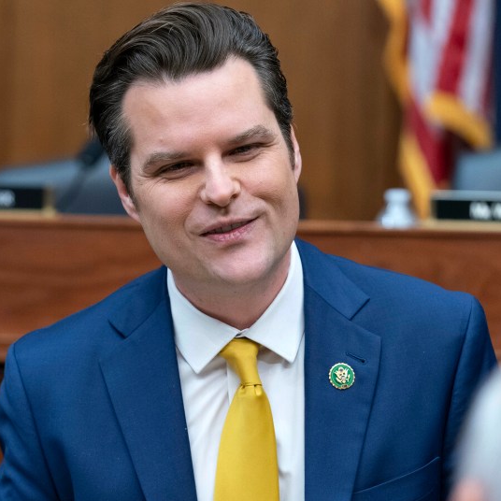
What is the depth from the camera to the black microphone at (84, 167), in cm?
609.4
